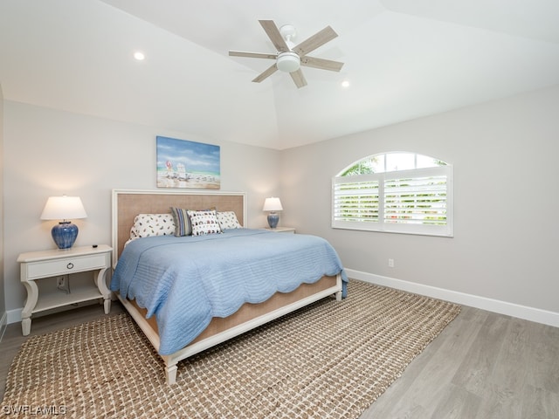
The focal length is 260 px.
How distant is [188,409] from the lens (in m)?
1.56

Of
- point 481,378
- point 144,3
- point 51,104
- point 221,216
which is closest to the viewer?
point 481,378

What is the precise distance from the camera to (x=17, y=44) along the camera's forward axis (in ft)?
7.65

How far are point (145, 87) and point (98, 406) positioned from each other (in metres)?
3.15

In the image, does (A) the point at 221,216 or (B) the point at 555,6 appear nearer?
(B) the point at 555,6

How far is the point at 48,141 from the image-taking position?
9.74ft

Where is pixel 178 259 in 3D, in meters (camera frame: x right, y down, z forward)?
(-0.80, 0.40, 2.04)

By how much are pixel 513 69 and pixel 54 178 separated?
506 centimetres

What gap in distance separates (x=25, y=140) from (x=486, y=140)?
520 cm

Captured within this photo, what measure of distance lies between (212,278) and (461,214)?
303 centimetres

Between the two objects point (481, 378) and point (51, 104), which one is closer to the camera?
point (481, 378)

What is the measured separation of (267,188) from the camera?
5.30 metres

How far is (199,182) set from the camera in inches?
167

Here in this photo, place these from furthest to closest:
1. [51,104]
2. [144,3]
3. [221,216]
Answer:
[221,216]
[51,104]
[144,3]

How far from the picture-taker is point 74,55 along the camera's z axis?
8.37 feet

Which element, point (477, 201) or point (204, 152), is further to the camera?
point (204, 152)

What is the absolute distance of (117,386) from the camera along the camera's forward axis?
1.74 metres

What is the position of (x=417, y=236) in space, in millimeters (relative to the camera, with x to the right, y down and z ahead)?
(1909, 379, 3553)

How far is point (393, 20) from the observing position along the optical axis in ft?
7.82

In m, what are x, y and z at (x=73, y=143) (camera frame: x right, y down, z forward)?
(-2.49, -0.80, 3.12)

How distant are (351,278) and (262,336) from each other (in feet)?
7.48

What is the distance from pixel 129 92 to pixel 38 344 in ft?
9.07

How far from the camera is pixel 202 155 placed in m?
4.26
